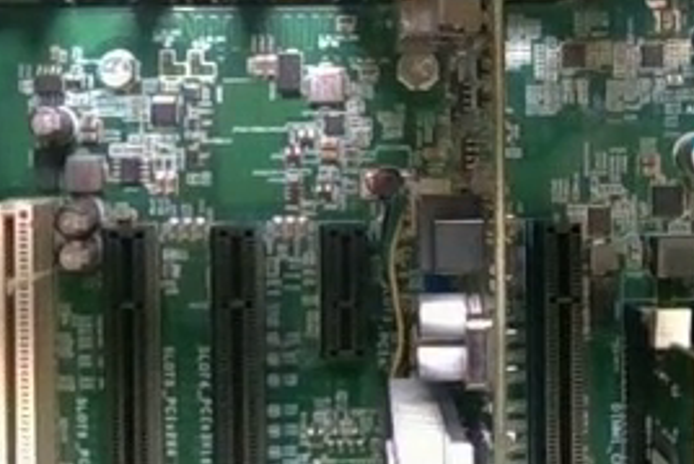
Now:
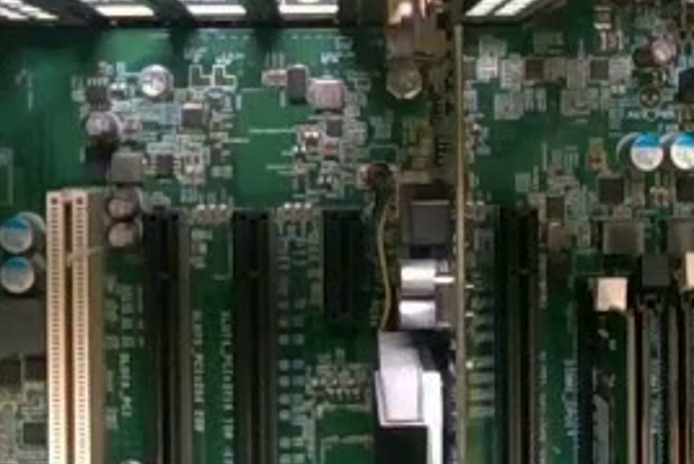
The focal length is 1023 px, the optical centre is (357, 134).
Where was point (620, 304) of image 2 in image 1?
[683, 340]
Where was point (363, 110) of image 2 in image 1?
[369, 104]
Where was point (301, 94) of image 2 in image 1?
[294, 85]
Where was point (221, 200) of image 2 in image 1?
[198, 213]
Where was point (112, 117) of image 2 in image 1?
[66, 113]
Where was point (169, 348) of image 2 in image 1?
[134, 391]
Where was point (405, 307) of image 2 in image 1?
[427, 351]
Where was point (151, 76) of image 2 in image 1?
[114, 63]
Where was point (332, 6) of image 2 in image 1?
out of view
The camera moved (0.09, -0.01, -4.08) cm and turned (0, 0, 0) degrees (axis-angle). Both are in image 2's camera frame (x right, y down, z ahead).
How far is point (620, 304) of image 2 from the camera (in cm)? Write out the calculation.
Match in image 1: (683, 340)
Lens distortion: small
Corrected for the turn = (683, 340) rotated by (0, 0, 0) degrees = (683, 340)
Disparity in x = 683 - 620 = 63 px
Pixels from centre = 683 - 357 = 326 px
Depth = (focal length × move right - pixels from centre × move ahead) / disparity = (1023 × 0.09 - 326 × (-4.08)) / 63 = (92.07 - (-1330.08)) / 63 = 1422.15 / 63 = 22.6 cm
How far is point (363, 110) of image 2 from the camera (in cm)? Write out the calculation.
Match in image 1: (369, 104)
Lens distortion: small
Corrected for the turn = (369, 104) rotated by (0, 0, 0) degrees = (369, 104)
Disparity in x = 369 - 363 = 6 px, too small to triangulate
Depth by eye ≈ 24.0 cm
